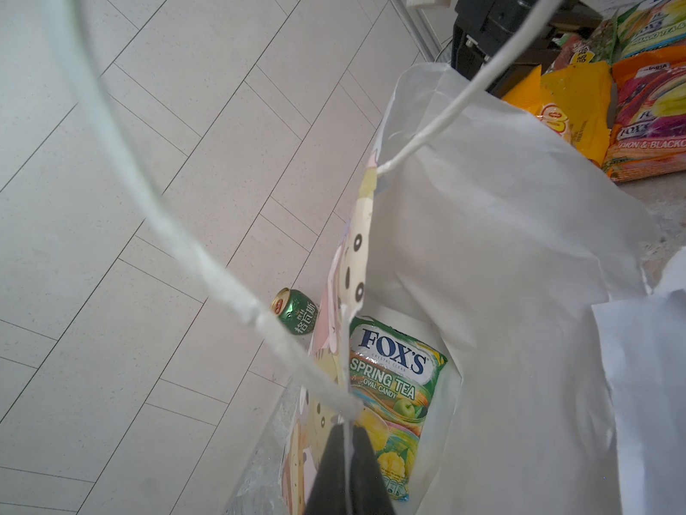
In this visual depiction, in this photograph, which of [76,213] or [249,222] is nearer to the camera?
[76,213]

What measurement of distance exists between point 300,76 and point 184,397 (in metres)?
0.57

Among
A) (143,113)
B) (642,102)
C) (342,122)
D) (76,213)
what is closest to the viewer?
(642,102)

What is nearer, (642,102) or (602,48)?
(642,102)

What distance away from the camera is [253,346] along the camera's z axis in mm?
516

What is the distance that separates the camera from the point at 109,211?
0.41 metres

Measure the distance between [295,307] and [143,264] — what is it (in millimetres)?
235

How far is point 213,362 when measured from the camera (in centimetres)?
48.0

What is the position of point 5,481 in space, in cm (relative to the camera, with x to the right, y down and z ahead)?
(-42.9, 26.5, 34.7)

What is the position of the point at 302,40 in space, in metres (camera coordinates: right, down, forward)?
(-0.076, -0.381, 0.565)

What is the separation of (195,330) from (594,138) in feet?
1.89

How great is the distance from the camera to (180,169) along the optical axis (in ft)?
1.50

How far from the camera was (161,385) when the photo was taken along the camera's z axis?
440 millimetres

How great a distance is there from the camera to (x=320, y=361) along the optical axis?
12.0cm

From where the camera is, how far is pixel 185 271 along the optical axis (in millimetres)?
460

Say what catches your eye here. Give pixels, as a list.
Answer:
- twisted cord handle (213, 277)

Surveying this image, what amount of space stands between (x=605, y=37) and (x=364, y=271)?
52.9 centimetres

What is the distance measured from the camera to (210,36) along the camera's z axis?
0.48 m
